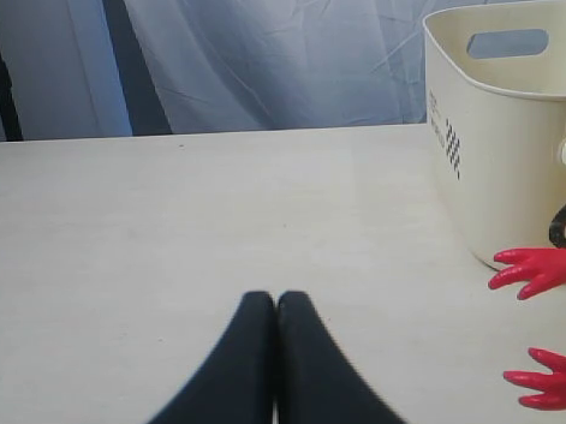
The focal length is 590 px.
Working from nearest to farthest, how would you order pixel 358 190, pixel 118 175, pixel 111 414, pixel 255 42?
1. pixel 111 414
2. pixel 358 190
3. pixel 118 175
4. pixel 255 42

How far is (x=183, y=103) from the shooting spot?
3.248 feet

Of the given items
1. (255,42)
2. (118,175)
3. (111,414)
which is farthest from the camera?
(255,42)

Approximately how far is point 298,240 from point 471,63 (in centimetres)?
24.8

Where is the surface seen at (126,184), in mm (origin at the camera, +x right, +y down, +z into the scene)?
(-162, -29, 609)

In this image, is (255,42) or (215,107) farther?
(215,107)

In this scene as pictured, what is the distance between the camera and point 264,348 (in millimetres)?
93

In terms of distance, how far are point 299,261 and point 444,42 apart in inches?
9.87

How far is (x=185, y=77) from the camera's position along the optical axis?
95.5 centimetres

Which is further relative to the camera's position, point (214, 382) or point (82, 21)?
point (82, 21)

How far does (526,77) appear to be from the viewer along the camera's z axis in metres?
0.577

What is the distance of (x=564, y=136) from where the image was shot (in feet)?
1.143

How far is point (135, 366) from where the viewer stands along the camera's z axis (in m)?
0.389

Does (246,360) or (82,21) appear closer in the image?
(246,360)

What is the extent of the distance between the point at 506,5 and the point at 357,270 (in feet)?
0.966

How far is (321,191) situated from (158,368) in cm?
24.4

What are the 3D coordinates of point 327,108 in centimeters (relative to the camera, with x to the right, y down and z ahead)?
(6.6, -15.4, 87.6)

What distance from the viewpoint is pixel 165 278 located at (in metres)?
0.467

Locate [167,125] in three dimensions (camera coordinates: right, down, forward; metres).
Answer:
(-0.203, -0.152, 1.031)

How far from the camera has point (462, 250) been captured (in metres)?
0.468

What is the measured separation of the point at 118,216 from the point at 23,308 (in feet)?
0.428

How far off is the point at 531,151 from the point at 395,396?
0.167m

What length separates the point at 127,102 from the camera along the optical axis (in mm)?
1047
